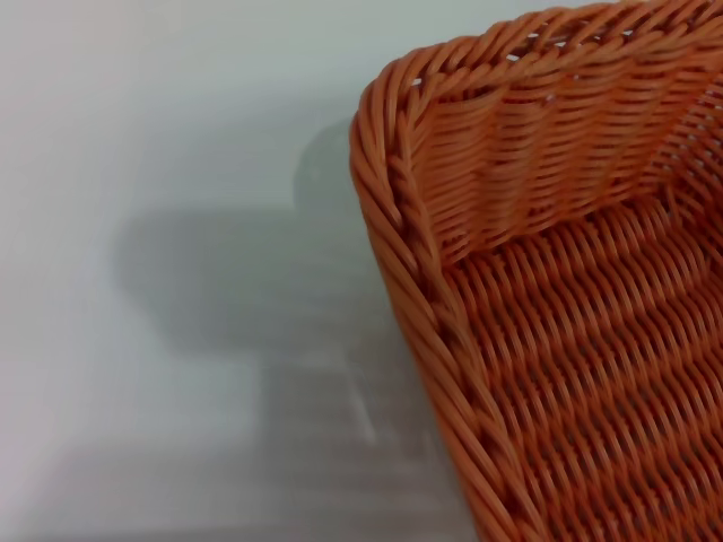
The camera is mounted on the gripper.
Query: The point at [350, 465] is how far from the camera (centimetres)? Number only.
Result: 33.2
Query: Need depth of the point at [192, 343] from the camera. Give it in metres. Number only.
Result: 0.336
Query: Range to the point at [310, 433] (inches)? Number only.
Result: 13.1
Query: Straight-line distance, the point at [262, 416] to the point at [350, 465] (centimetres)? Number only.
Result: 4.9
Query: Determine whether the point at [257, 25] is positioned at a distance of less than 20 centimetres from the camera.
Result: No.
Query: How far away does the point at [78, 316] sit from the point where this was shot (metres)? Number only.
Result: 0.330
